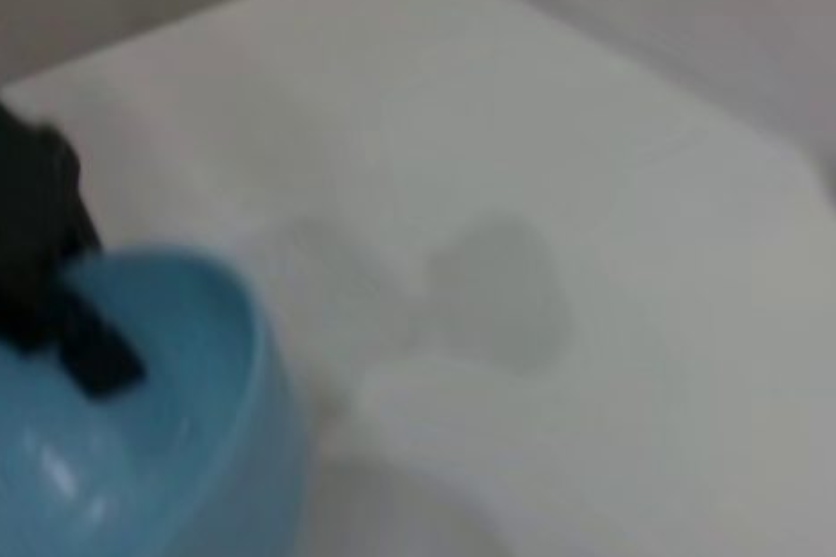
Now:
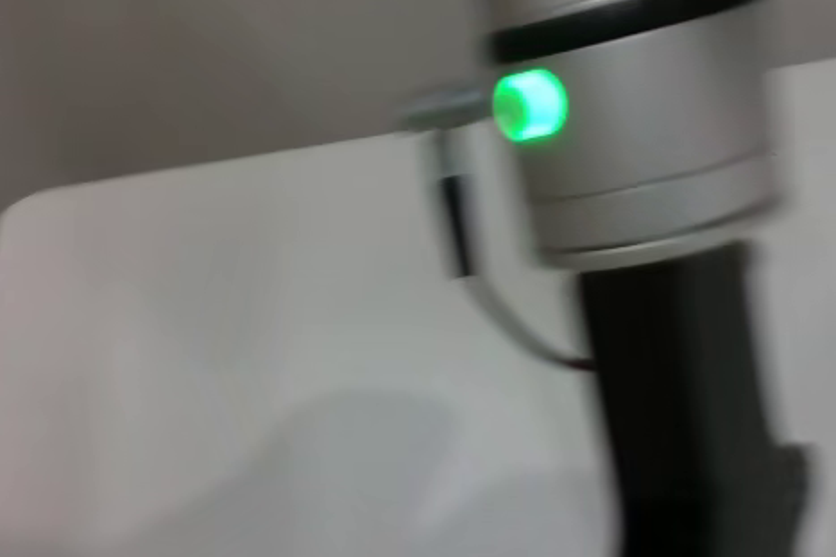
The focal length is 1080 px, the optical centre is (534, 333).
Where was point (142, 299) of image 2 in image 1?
out of view
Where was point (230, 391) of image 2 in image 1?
out of view
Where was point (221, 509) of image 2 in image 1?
out of view
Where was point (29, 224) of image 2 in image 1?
out of view
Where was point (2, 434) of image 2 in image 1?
out of view
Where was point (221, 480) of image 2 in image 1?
out of view
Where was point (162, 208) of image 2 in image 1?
out of view
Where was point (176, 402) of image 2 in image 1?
out of view
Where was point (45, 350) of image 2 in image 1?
out of view
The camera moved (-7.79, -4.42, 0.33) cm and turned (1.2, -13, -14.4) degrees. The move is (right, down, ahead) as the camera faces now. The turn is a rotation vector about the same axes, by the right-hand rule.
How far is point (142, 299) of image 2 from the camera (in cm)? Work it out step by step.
In image 1: out of view, so can't triangulate
Depth ≈ 57.8 cm
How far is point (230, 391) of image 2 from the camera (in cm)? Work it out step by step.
In image 1: out of view, so can't triangulate
Depth ≈ 52.0 cm
